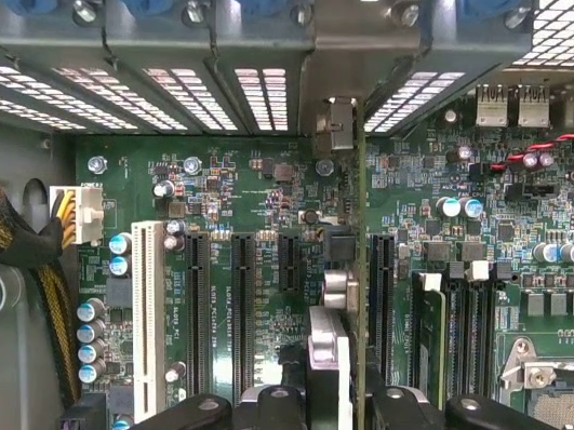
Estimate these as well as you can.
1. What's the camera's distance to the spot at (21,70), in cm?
That's 9.8 centimeters.
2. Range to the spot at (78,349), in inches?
Approximately 7.5 inches.
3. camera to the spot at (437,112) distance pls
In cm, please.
Around 18.2 centimeters.
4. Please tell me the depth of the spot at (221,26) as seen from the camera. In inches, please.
The camera is 3.2 inches from the spot at (221,26).
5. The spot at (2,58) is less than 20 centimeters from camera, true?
Yes.
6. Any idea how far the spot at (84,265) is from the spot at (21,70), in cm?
I'd say 11.5 centimeters.
